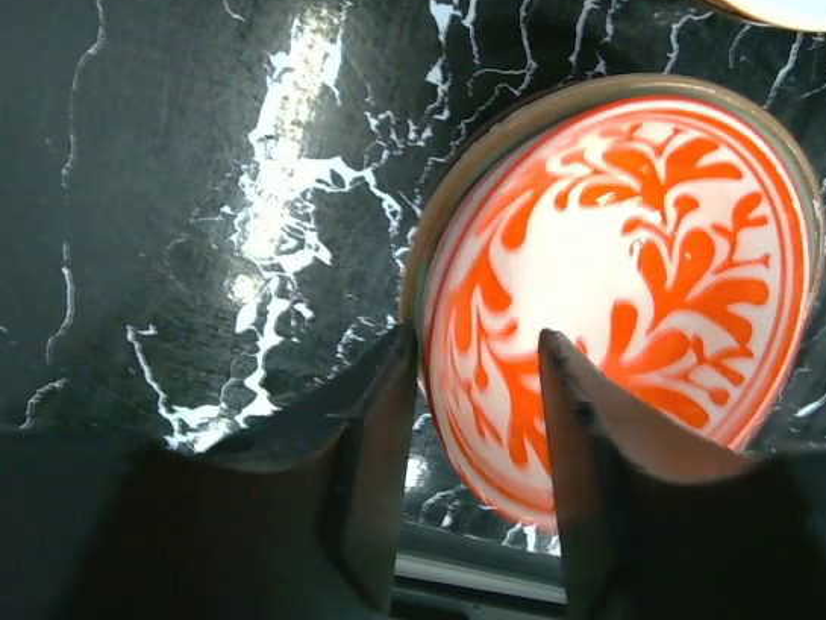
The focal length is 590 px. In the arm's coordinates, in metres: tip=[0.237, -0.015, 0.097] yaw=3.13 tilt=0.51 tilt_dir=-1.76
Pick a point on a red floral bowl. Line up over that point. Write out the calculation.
Red floral bowl: at (634, 214)
Spot straight below the gripper: (479, 338)
Gap right in the image: about 0.042 m
Gap up in the image: about 0.028 m
Image right, in the arm's axes = (cos(yaw), sin(yaw)) = (cos(3.13), sin(3.13)) = (-1.000, 0.012)
Image up, in the arm's axes = (-sin(yaw), cos(yaw)) = (-0.012, -1.000)
Move = gap right * image right + gap up * image up = 0.042 * (-1.000, 0.012) + 0.028 * (-0.012, -1.000) = (-0.042, -0.027) m
New position = tip + move = (0.237, -0.015) + (-0.042, -0.027) = (0.195, -0.042) m
Length of the move = sqrt((-0.042)^2 + (-0.027)^2) = 0.050 m
Lined up already (within 0.02 m)? 0.050 >= 0.02, so no
